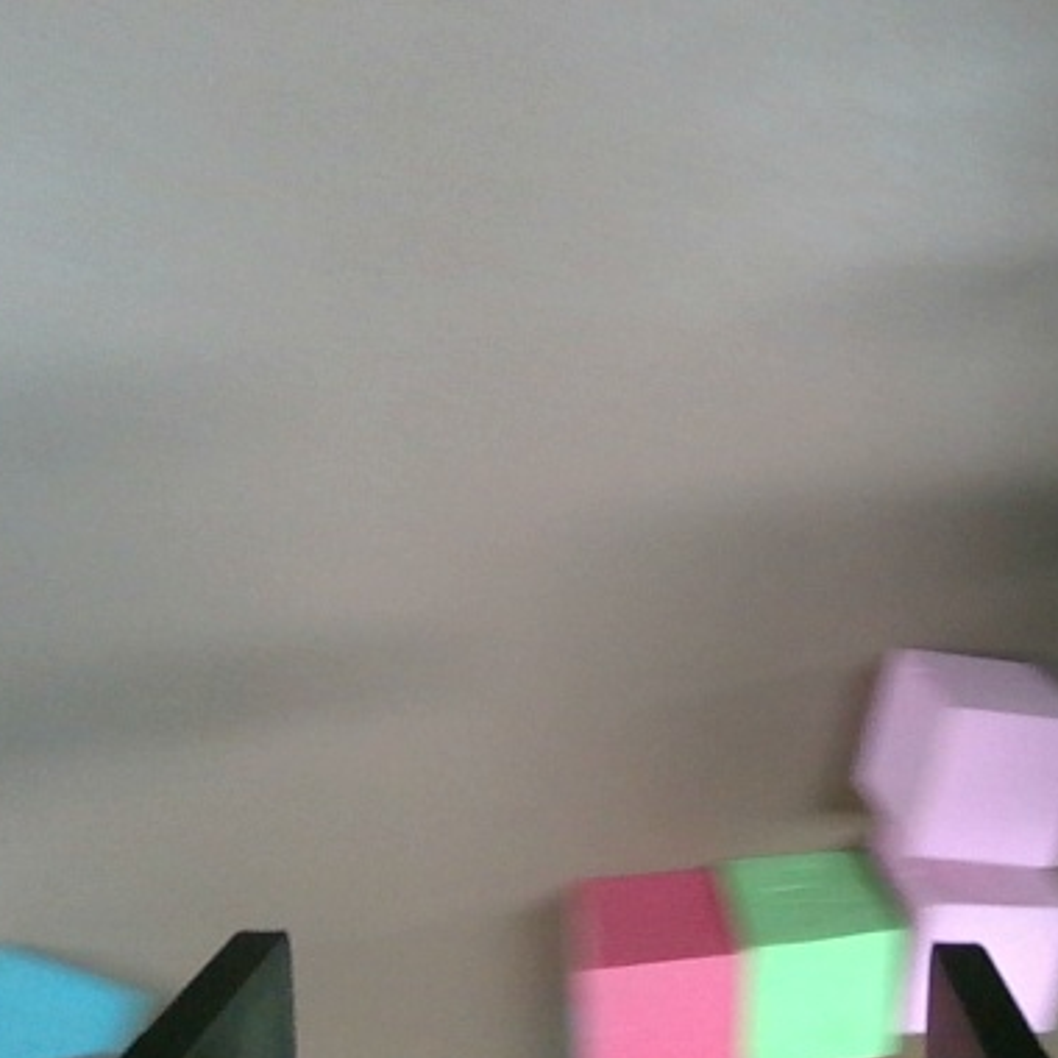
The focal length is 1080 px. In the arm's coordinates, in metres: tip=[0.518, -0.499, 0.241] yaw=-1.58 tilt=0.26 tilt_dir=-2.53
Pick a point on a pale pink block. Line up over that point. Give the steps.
Pale pink block: at (1020, 911)
Going straight down, the gripper lands at: (547, 564)
Error right in the image ≈ 0.164 m
Error up in the image ≈ -0.126 m
Image right, in the arm's axes = (cos(yaw), sin(yaw)) = (cos(-1.58), sin(-1.58)) = (-0.009, -1.000)
Image up, in the arm's axes = (-sin(yaw), cos(yaw)) = (1.000, -0.009)
Move = error right · image right + error up · image up = 0.164 · (-0.009, -1.000) + (-0.126) · (1.000, -0.009) = (-0.127, -0.163) m
New position = tip + move = (0.518, -0.499) + (-0.127, -0.163) = (0.391, -0.662) m
Length of the move = √((-0.127)² + (-0.163)²) = 0.207 m
Lined up to begin with (within 0.02 m)? 0.207 ≥ 0.02, so no
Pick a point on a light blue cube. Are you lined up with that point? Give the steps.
Light blue cube: at (12, 1014)
Going straight down, the gripper lands at: (547, 564)
Error right in the image ≈ -0.206 m
Error up in the image ≈ -0.151 m
Image right, in the arm's axes = (cos(yaw), sin(yaw)) = (cos(-1.58), sin(-1.58)) = (-0.009, -1.000)
Image up, in the arm's axes = (-sin(yaw), cos(yaw)) = (1.000, -0.009)
Move = error right · image right + error up · image up = -0.206 · (-0.009, -1.000) + (-0.151) · (1.000, -0.009) = (-0.149, 0.207) m
New position = tip + move = (0.518, -0.499) + (-0.149, 0.207) = (0.369, -0.292) m
Length of the move = √((-0.149)² + 0.207²) = 0.255 m
Lined up (within 0.02 m)? 0.255 ≥ 0.02, so no
